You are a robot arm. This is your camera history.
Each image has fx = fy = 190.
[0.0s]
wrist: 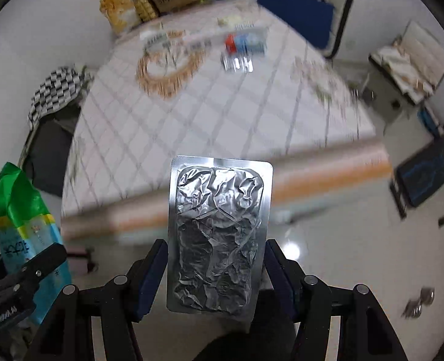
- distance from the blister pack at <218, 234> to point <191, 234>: 1.6 cm
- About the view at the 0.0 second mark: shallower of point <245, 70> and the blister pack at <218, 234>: the blister pack at <218, 234>
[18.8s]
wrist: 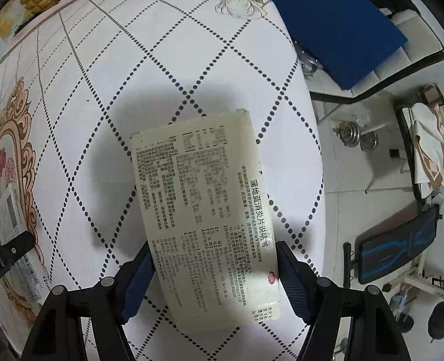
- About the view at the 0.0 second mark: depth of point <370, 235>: 63.6 cm
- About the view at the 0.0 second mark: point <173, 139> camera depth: 29.7 cm
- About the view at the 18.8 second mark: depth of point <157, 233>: 10.2 cm
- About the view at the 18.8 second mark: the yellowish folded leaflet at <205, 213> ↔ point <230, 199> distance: 1.6 cm
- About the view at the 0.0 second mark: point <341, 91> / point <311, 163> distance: 17.8 cm
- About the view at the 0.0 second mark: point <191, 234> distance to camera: 10.5 cm
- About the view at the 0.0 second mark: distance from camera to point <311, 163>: 23.6 cm
